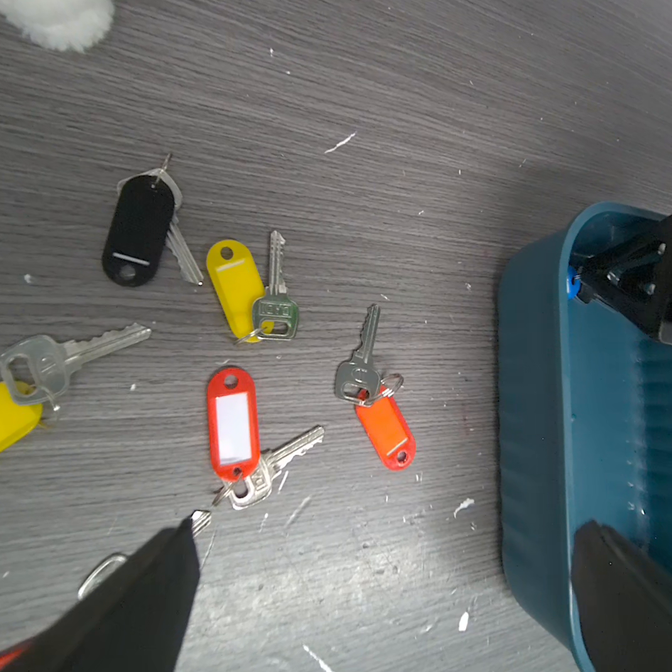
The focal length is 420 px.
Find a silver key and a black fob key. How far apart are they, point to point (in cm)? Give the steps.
Silver key: at (54, 361), depth ≈ 17.3 cm
Black fob key: at (142, 216), depth ≈ 19.0 cm
Difference across the image ≈ 6.5 cm
Depth difference = 19.0 - 17.3 = 1.7 cm
Straight-line distance = sqrt(difference across the image^2 + depth difference^2) = sqrt(6.5^2 + 1.7^2) = 6.7 cm
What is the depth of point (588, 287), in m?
0.278
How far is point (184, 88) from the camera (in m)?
0.209
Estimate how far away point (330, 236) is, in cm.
23.5
